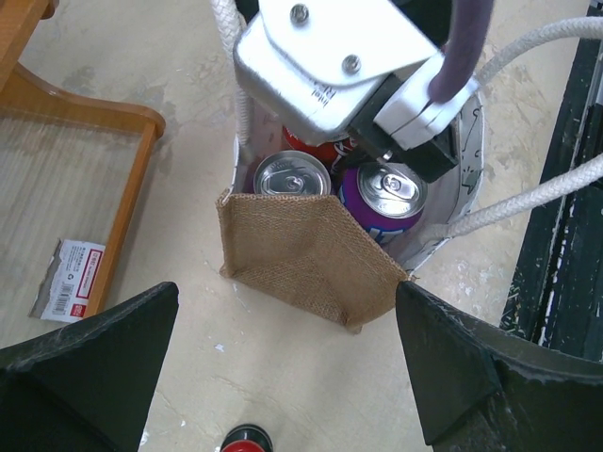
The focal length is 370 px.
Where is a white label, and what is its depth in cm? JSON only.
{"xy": [66, 277], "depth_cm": 30.6}
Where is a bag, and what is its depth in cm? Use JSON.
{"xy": [311, 265], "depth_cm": 29.2}
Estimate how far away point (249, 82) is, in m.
0.111
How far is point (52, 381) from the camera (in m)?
0.074
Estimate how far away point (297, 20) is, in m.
0.103
